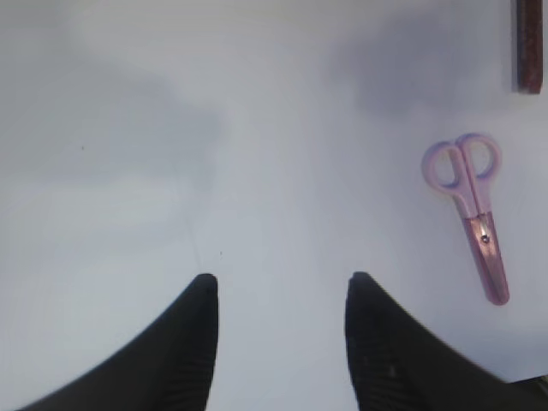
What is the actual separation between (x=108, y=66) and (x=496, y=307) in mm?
314

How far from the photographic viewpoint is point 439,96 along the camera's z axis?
29.0 cm

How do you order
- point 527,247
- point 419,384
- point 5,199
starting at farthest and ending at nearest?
point 527,247
point 5,199
point 419,384

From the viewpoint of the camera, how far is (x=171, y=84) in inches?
10.88

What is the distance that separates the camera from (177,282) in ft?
0.942

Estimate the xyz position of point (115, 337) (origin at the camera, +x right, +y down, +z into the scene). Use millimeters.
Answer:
(-107, 99, 287)

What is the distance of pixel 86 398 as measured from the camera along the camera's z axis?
0.063 metres

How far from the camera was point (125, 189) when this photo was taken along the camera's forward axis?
0.280 metres

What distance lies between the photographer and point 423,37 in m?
0.286

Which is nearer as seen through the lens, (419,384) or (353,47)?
(419,384)

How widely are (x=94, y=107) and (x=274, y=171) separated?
0.406 feet

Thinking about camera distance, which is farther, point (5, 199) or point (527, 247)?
point (527, 247)

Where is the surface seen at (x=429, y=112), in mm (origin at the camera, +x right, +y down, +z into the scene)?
(106, -54, 290)

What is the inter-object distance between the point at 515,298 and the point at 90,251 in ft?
0.980

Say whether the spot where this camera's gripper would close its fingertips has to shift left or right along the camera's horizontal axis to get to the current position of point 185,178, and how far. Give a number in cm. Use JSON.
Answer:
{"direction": "left", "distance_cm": 6.2}

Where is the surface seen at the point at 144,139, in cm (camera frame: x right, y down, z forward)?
(-8.5, -3.5, 27.8)

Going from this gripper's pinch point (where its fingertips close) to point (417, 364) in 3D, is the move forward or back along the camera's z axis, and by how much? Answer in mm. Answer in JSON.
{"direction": "back", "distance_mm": 45}

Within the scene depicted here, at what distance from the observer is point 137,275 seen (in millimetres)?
285

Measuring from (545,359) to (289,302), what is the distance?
0.194 metres

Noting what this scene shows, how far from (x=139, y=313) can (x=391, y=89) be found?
229 millimetres

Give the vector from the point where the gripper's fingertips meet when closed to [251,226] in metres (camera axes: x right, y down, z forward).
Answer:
(-0.018, -0.008, 0.167)

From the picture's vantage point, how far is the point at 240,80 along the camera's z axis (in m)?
0.279

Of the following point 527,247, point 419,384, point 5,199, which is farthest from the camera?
point 527,247

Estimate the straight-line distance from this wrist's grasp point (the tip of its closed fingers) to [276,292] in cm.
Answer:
17.6

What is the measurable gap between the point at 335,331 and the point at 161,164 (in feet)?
0.547

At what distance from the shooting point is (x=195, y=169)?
28.2 cm

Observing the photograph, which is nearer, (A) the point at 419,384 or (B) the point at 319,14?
(A) the point at 419,384
